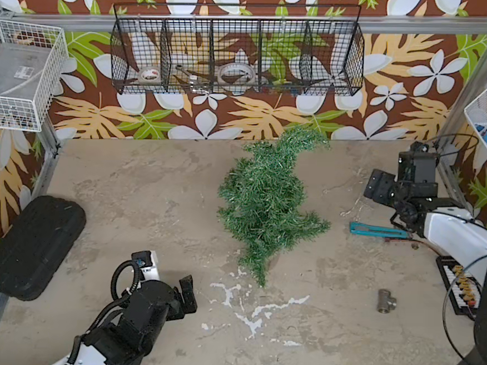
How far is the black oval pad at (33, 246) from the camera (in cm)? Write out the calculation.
Edges: (5, 228), (61, 264)
Real size: about 16.4 cm
Apparent size = sqrt((61 - 5)^2 + (264 - 228)^2) = 67 px
Focal length: about 410 px
Depth = focal length * real size / apparent size = 410 * 16.4 / 67 = 100.4 cm
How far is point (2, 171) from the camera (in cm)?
100.6
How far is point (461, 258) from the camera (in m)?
0.588
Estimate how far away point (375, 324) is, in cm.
90.0
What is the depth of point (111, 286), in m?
0.724
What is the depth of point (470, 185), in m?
1.142
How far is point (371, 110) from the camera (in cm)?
119.4
